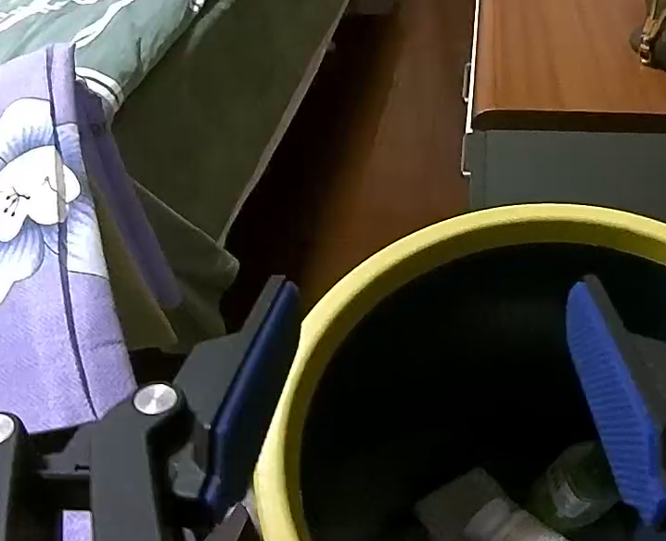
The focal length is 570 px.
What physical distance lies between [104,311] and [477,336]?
18.7 centimetres

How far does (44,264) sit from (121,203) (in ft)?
0.84

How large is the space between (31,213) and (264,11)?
0.93m

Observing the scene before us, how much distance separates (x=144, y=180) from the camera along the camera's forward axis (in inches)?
29.81

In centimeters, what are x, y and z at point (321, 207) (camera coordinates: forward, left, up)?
(135.0, 2.8, 14.8)

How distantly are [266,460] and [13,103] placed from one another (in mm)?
249

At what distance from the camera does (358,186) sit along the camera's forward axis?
138.0cm

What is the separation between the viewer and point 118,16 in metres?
0.79

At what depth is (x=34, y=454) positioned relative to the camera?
7.8 cm

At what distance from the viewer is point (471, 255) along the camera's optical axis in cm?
26.6

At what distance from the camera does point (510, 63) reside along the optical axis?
57.0 cm

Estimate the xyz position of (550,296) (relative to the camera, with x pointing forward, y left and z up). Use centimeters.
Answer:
(28.0, -11.0, -1.6)

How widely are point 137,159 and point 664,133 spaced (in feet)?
2.13

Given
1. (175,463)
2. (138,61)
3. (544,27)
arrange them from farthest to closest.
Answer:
(138,61) > (544,27) > (175,463)

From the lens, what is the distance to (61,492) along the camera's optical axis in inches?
3.00

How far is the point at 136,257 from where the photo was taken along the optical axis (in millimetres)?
507

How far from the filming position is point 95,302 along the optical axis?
213 mm

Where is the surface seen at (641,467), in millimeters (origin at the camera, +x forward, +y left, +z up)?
(69, -41, -30)

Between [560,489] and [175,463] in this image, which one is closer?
[175,463]

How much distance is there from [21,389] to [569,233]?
0.808 ft

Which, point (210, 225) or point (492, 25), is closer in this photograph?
point (492, 25)

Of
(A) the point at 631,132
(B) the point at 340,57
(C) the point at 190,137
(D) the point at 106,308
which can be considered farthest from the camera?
(B) the point at 340,57

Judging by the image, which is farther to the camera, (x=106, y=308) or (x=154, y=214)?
(x=154, y=214)
